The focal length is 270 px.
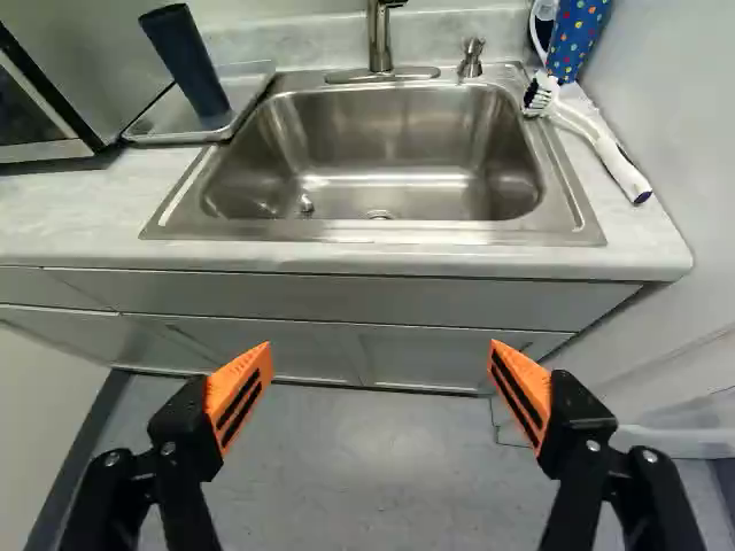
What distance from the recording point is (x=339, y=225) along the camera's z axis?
0.380 metres

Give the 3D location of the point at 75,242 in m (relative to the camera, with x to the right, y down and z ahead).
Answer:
(-0.460, -0.064, 0.404)

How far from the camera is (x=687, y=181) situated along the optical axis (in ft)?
1.045

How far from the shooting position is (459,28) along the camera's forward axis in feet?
1.964

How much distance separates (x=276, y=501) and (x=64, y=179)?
105.0 cm

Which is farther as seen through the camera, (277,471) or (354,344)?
(277,471)

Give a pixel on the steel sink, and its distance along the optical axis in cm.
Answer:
[379, 150], 70.7 cm

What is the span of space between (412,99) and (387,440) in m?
1.059

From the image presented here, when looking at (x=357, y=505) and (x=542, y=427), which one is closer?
(x=542, y=427)

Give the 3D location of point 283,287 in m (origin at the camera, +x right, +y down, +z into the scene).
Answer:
(-0.145, 0.003, 0.416)

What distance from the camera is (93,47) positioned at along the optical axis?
448 millimetres

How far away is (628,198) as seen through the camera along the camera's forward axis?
14.23 inches

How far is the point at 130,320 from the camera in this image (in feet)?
1.941

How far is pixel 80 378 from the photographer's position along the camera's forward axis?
102.6 cm

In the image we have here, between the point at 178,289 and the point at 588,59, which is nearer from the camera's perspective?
the point at 178,289

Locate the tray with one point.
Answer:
(249, 86)

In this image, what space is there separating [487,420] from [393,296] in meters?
0.862

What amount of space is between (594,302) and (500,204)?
9.46 inches

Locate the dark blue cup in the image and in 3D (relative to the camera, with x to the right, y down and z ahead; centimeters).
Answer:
(187, 63), at (-35.0, -40.5, 49.1)

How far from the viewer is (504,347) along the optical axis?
161 mm
